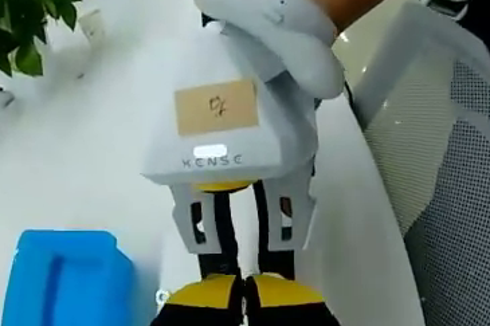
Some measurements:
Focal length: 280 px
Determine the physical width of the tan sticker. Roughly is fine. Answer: roughly 14 millimetres
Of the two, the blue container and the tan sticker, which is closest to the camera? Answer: The tan sticker is closer to the camera.
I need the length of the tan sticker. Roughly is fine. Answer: I'd say 25 millimetres.
